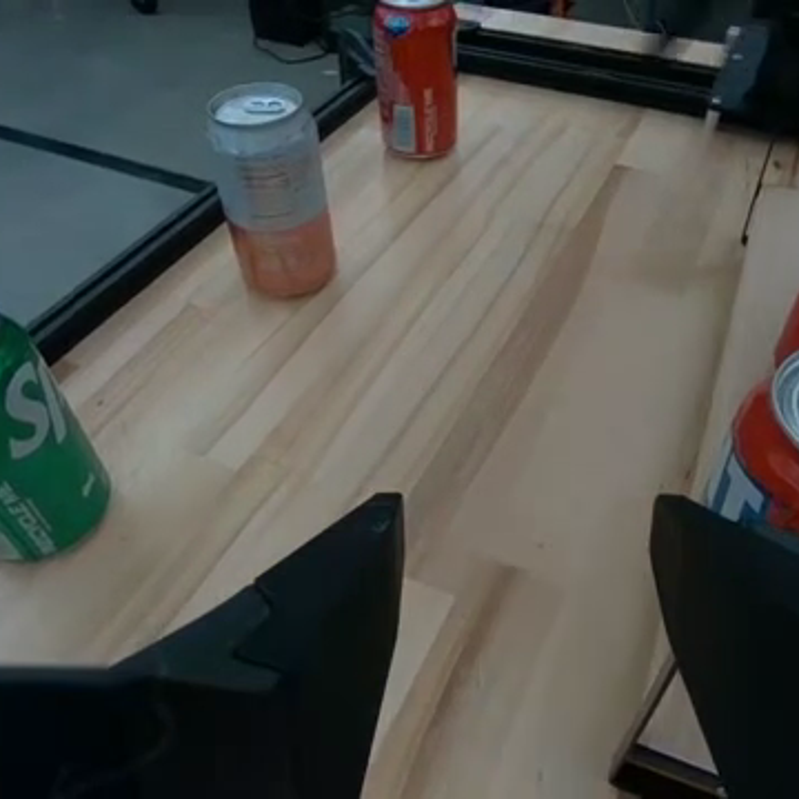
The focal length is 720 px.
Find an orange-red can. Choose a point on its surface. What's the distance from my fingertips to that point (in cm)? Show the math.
Where the fingertips would meet: pixel (535, 532), depth ≈ 11.0 cm
Orange-red can: pixel (416, 85), depth ≈ 56.2 cm
Ahead = object depth - fingertip depth = 56.2 - 11.0 = 45.2 cm
Right of the fingertips ≈ -5.1 cm
Down from the fingertips ≈ -27.1 cm
Straight-line distance = √(ahead² + right² + down²) = √(45.2² + (-5.1)² + (-27.1)²) = 52.9 cm
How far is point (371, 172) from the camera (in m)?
0.601
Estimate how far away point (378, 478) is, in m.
0.385
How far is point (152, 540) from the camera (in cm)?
35.7
